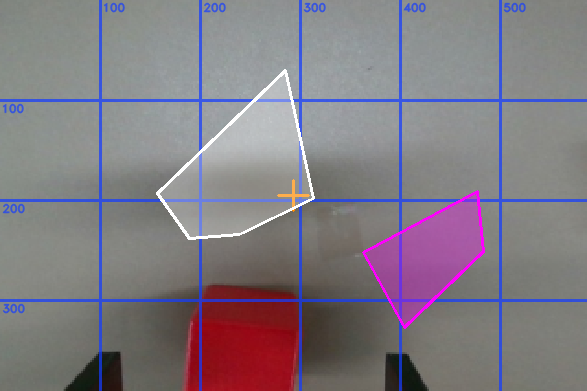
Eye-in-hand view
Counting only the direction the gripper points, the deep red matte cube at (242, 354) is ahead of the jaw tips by 32mm.
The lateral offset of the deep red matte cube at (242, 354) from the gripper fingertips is 7mm to the left.
